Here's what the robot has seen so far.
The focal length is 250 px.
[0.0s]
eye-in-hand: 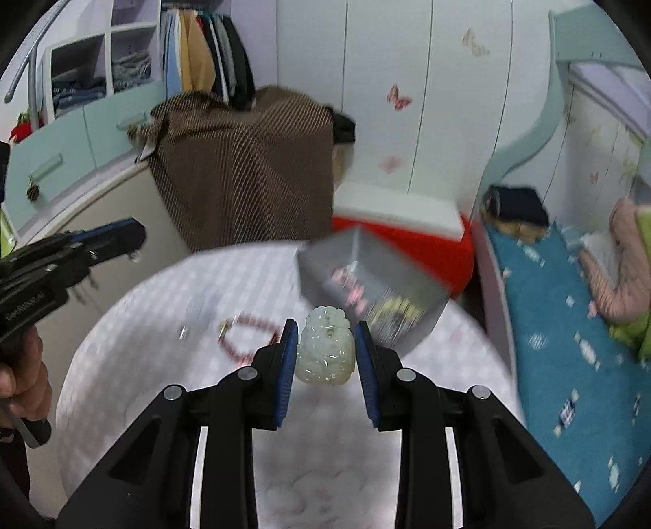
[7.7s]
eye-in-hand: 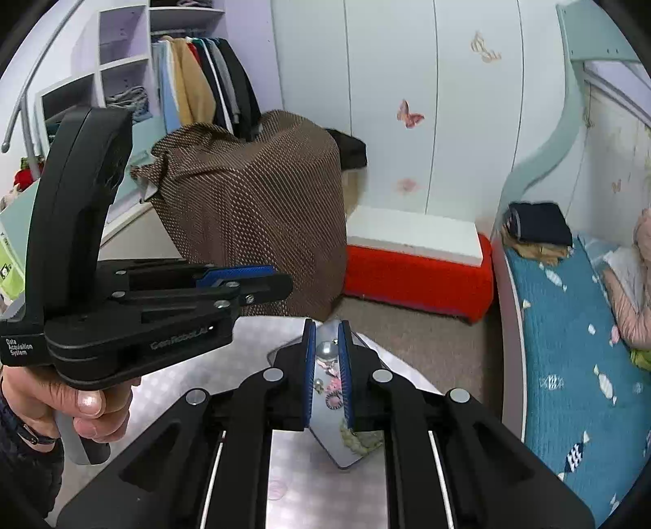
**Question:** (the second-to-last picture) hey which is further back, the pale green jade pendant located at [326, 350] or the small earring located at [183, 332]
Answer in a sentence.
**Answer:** Between the pale green jade pendant located at [326, 350] and the small earring located at [183, 332], the one lying at greater depth is the small earring.

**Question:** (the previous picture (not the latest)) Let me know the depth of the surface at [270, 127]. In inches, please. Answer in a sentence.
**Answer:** Along the camera's viewing axis, the surface at [270, 127] is 23.8 inches out.

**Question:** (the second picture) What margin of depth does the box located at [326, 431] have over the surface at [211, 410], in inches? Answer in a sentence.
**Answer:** The difference in camera distance, the box located at [326, 431] minus the surface at [211, 410], is 6.6 inches.

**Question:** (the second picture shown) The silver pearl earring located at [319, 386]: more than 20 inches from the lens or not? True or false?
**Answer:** False

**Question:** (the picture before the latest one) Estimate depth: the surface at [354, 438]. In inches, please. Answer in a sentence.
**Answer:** From where the picture was taken, the surface at [354, 438] is about 7.2 inches away.

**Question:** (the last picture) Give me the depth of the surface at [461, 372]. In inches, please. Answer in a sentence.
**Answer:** The depth at the surface at [461, 372] is 35.8 inches.

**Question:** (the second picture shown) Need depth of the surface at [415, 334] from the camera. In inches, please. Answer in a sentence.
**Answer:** From where the picture was taken, the surface at [415, 334] is about 43.5 inches away.

